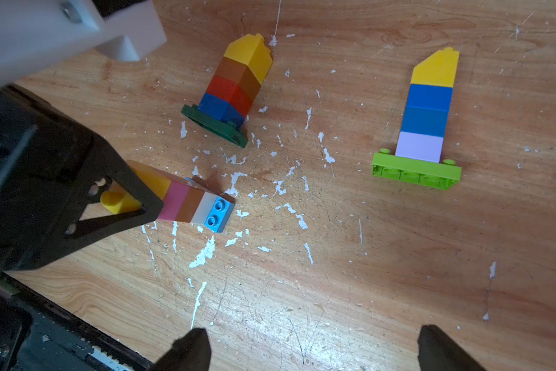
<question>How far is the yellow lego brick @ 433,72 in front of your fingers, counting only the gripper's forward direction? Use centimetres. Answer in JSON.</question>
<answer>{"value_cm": 15.1}</answer>
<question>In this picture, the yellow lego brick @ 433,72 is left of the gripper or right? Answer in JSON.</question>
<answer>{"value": "right"}</answer>
